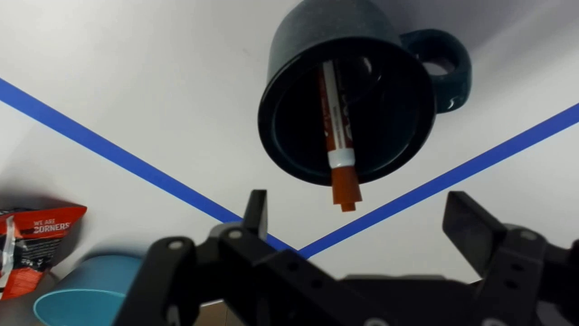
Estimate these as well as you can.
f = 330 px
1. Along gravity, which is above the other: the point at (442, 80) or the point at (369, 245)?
point at (442, 80)
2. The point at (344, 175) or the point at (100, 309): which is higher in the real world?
point at (344, 175)
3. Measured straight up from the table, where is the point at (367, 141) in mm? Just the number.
68
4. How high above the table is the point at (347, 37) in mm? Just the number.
85
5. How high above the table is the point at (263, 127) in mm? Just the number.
94
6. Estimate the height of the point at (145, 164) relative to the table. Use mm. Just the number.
0
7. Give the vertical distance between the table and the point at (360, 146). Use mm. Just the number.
71
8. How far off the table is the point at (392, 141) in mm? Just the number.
81
